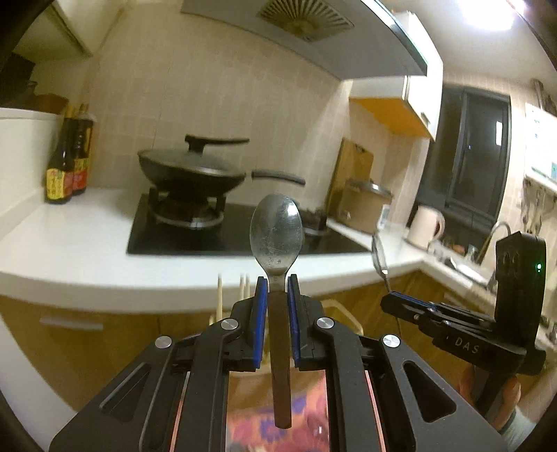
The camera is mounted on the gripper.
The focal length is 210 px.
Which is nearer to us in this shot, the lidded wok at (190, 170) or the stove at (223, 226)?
the lidded wok

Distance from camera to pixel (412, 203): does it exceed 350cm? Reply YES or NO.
NO

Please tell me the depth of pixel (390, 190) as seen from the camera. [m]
1.321m

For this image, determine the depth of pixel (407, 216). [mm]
1432mm

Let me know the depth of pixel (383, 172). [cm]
136.8cm

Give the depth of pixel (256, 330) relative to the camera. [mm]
77mm

